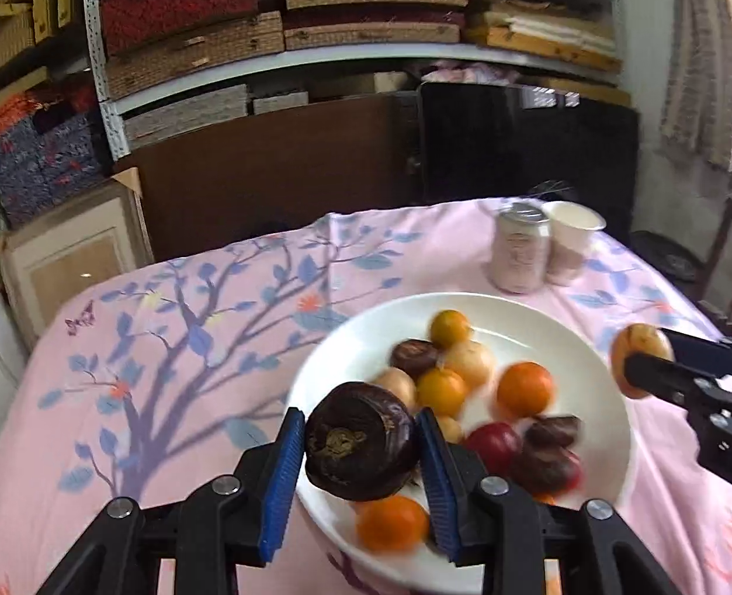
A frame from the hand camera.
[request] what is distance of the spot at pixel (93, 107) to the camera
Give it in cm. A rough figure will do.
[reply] Roughly 79 centimetres.
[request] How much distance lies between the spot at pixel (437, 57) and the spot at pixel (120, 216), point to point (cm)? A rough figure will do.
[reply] Roughly 109 centimetres.
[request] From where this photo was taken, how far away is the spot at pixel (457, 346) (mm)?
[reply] Roughly 276 millimetres.
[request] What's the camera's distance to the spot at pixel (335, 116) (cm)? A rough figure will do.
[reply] Roughly 96 centimetres.
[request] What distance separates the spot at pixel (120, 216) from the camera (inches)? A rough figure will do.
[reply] Roughly 34 inches.
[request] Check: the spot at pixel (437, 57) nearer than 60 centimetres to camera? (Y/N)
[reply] N.
